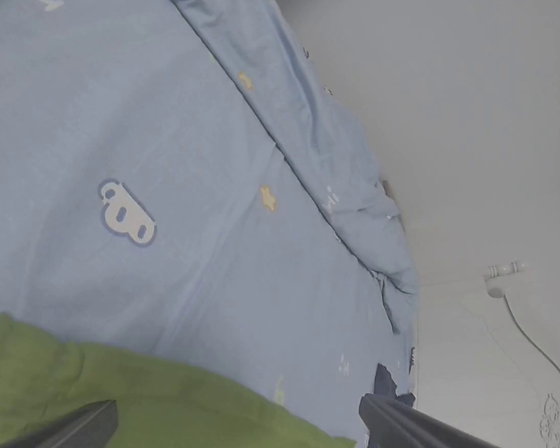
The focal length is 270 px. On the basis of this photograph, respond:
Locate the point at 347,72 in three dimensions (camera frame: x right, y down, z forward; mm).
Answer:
(341, -742, 1236)

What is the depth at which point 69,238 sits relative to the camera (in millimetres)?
128

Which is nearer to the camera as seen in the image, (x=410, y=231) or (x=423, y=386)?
(x=423, y=386)

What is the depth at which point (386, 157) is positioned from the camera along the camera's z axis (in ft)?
4.794

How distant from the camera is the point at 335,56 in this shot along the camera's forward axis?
1200mm

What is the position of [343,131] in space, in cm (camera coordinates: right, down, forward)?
(14.1, -20.3, 58.2)

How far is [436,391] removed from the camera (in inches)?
33.14

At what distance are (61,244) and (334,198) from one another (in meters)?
0.433

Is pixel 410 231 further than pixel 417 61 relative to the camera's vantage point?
Yes

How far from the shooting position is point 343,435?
0.355m

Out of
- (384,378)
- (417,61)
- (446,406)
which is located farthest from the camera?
(417,61)

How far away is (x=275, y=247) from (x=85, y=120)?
0.236 meters

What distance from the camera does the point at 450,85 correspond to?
114.6cm

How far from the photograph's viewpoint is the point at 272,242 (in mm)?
318

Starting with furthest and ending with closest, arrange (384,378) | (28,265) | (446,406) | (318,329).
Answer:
(446,406), (384,378), (318,329), (28,265)

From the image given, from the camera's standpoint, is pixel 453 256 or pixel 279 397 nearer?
pixel 279 397

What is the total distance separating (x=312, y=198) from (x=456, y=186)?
4.573 ft

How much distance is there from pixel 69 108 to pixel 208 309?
0.190 meters

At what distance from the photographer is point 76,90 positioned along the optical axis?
156 mm

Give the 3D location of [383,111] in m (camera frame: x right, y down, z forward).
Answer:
(0.532, -0.579, 1.314)

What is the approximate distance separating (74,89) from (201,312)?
20.1cm

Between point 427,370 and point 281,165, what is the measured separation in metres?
1.041

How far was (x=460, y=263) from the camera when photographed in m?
1.220
